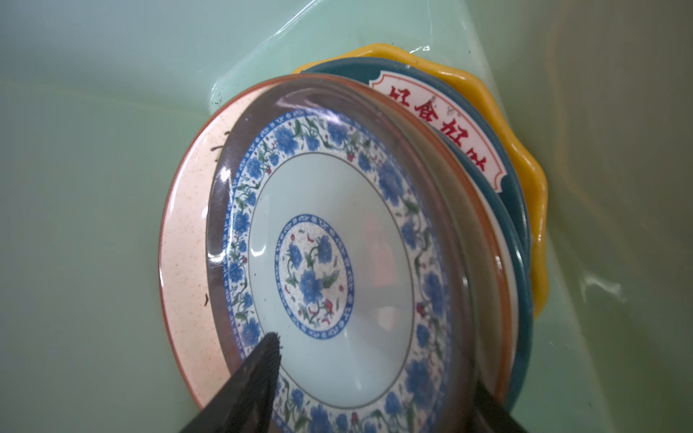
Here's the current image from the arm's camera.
Need the farther of the surface at column 177, row 76 and the surface at column 290, row 183 from the camera.
Answer: The more distant is the surface at column 177, row 76.
The surface at column 395, row 231 — depth? A rough figure will do.
Answer: That's 3 inches.
What's the camera depth reading for the surface at column 406, row 419? A rough figure will do.
Answer: 3 inches from the camera.
Compute the depth of the surface at column 118, row 344 in camera coordinates. A rough figure will do.
Answer: The camera is 5 inches from the surface at column 118, row 344.
